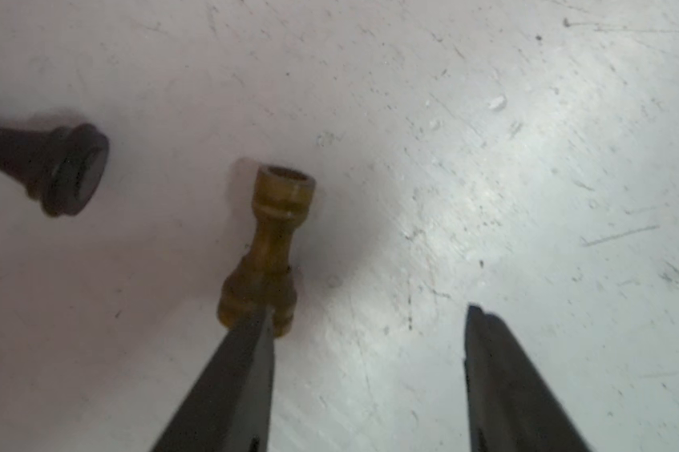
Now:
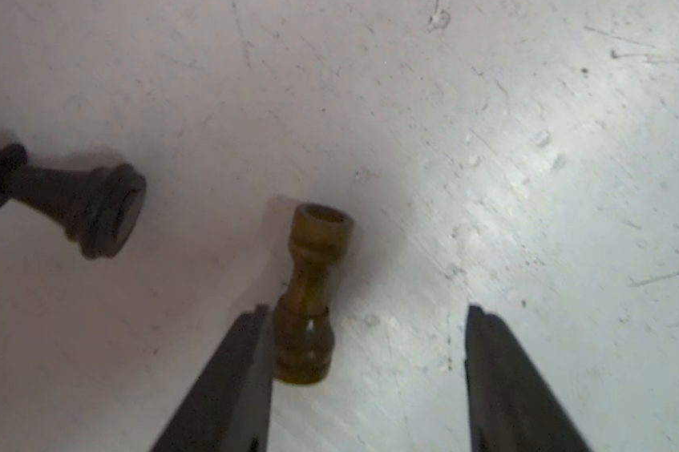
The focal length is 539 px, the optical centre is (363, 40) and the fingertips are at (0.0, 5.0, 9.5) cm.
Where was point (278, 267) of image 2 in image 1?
[241, 227]
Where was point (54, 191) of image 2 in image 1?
[15, 150]
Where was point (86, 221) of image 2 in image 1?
[48, 180]
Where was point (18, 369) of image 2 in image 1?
out of view
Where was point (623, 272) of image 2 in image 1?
[576, 233]
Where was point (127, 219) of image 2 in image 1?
[90, 178]
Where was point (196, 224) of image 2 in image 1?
[159, 185]
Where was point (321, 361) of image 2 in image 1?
[282, 318]
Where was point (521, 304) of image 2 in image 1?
[479, 264]
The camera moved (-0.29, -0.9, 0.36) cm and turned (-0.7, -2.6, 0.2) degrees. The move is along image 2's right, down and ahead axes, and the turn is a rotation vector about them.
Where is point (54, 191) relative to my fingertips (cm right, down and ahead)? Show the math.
Same point in image 1: (15, 150)
Lens distortion: small
Corrected for the turn = (15, 150) rotated by (0.7, 2.6, -0.2) degrees = (50, 141)
Shift in y = 141 - 191 = -50 px
Pixels from centre = 141 - 40 = 101 px
Depth = (focal length * move down - pixels from centre * move ahead) / shift = (539 * (-0.9) - 101 * 0.36) / (-50) = (-485.1 - 36.36) / (-50) = -521.46 / (-50) = 10.4 cm
Right of the camera ~ -6.0 cm
Down from the camera ~ 2.7 cm
Offset = (right, down, depth) - fingertips = (-6.0, 2.7, 10.4) - (0.0, 5.0, 9.5) = (-6.0, -2.3, 0.9) cm
Between the fingers? no
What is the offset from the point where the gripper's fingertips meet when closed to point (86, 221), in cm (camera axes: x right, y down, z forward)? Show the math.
Same point in image 1: (48, 180)
Lens distortion: small
Corrected for the turn = (48, 180) rotated by (0.7, 2.6, -0.2) degrees = (81, 171)
Shift in y = 171 - 221 = -50 px
Pixels from centre = 171 - 40 = 131 px
Depth = (focal length * move down - pixels from centre * move ahead) / shift = (539 * (-0.9) - 131 * 0.36) / (-50) = (-485.1 - 47.16) / (-50) = -532.26 / (-50) = 10.6 cm
Right of the camera ~ -5.5 cm
Down from the camera ~ 3.3 cm
Offset = (right, down, depth) - fingertips = (-5.5, 3.3, 10.6) - (0.0, 5.0, 9.5) = (-5.5, -1.7, 1.1) cm
Between the fingers? no
